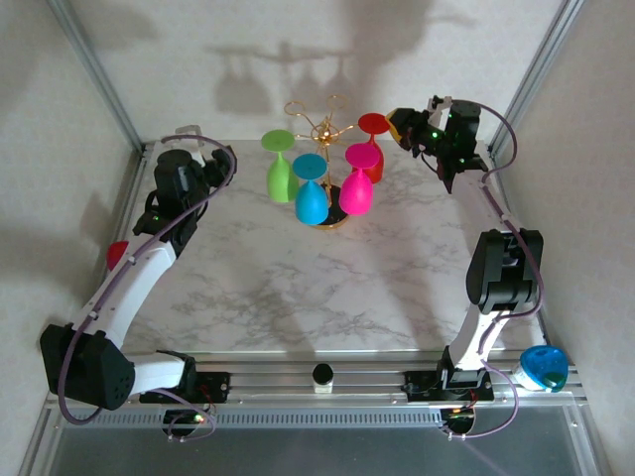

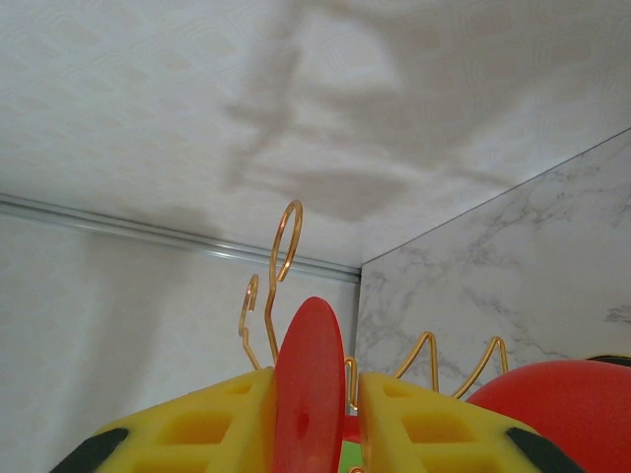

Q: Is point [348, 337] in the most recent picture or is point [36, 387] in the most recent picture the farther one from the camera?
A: Point [348, 337] in the most recent picture
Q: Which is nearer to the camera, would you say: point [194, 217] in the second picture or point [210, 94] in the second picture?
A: Point [210, 94] in the second picture
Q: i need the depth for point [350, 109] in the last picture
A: Approximately 366 mm
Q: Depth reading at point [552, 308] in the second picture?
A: Approximately 390 mm
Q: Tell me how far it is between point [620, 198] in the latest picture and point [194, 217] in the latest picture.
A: Approximately 622 mm
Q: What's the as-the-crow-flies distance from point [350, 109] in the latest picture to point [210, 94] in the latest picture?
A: Approximately 132 mm
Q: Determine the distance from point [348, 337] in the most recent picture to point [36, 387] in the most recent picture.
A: Approximately 625 mm
